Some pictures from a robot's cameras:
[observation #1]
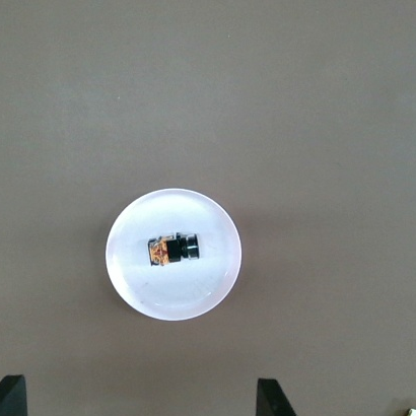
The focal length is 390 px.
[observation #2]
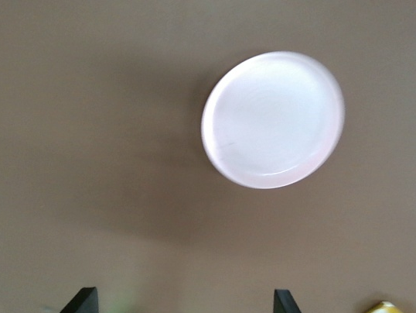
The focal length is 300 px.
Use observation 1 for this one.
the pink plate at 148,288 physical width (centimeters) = 18.5
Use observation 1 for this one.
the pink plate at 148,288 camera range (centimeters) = 55.8
